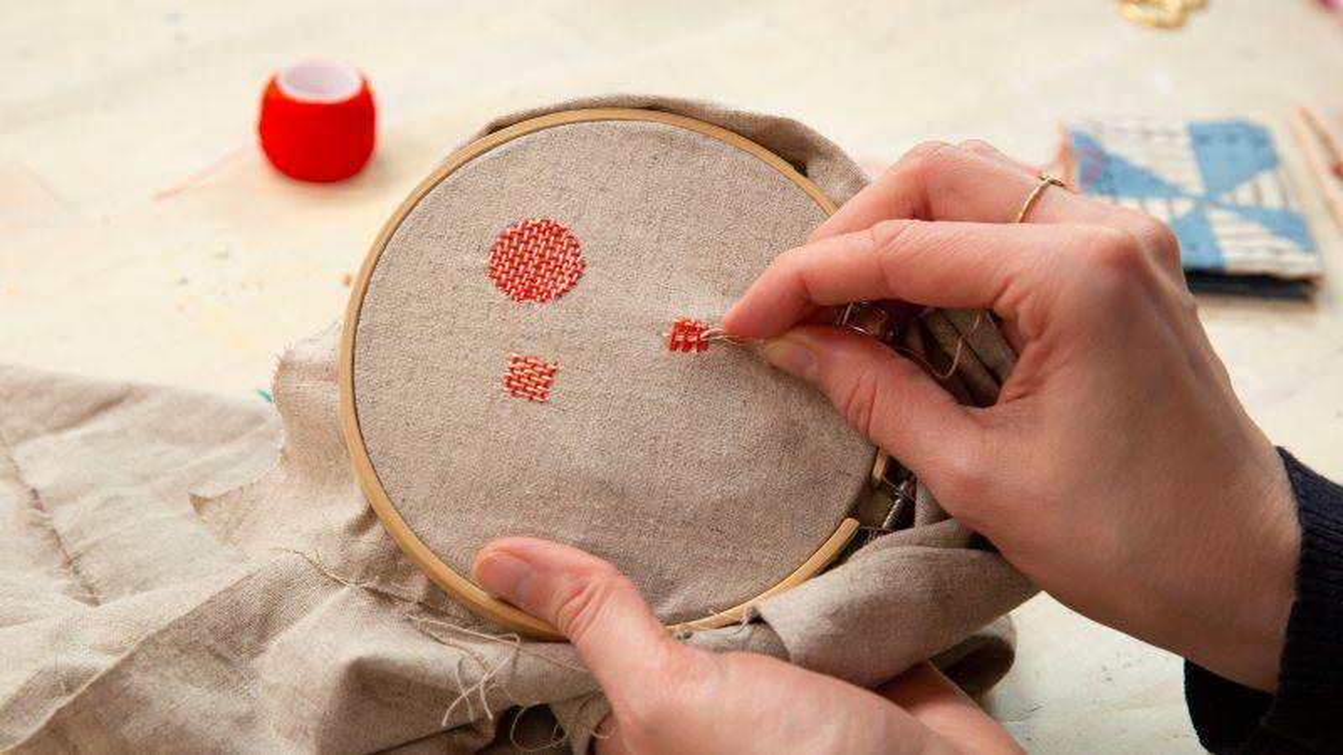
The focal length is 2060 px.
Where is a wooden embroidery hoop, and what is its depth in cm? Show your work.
Position in the image: (353, 420)
Edge pixels: (484, 616), (595, 108)
Size in the image = sqrt((595 - 484)^2 + (616 - 108)^2) = 520 px
True size ≈ 15.5 cm
Distance = focal length * true size / size in the image = 2060 * 15.5 / 520 = 61.4 cm
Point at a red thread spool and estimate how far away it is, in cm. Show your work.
Position in the image: (318, 121)
Edge pixels: (314, 61), (321, 180)
Size in the image = sqrt((321 - 314)^2 + (180 - 61)^2) = 119 px
True size ≈ 5.1 cm
Distance = focal length * true size / size in the image = 2060 * 5.1 / 119 = 88.3 cm
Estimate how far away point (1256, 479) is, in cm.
60.2
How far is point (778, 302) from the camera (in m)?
0.620
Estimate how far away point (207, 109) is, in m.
0.930
